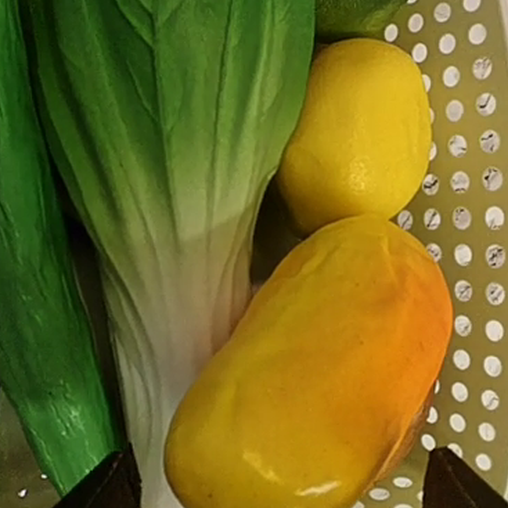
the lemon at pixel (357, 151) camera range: 0.149 m
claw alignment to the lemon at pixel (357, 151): 0.025 m right / 0.049 m up
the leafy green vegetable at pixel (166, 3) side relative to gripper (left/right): left
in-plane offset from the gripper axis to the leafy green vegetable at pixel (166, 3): 0.027 m left / 0.095 m up
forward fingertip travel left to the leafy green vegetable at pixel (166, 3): 0.052 m
